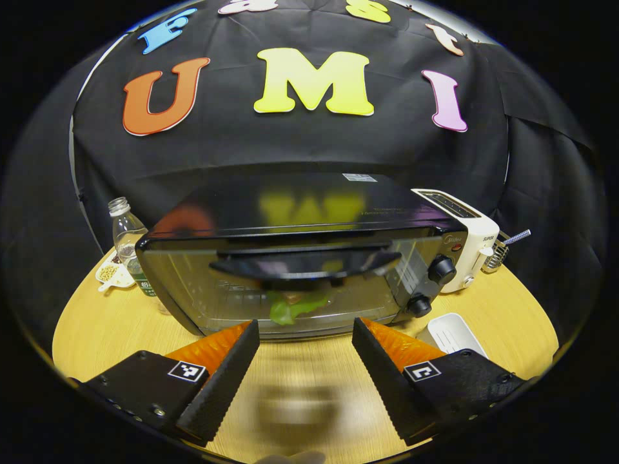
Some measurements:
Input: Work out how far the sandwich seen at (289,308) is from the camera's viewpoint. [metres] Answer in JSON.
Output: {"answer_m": 0.206}
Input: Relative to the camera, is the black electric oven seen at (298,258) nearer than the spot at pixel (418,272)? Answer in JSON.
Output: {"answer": true}
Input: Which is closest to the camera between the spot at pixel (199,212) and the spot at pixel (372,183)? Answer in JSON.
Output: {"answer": "spot at pixel (199,212)"}
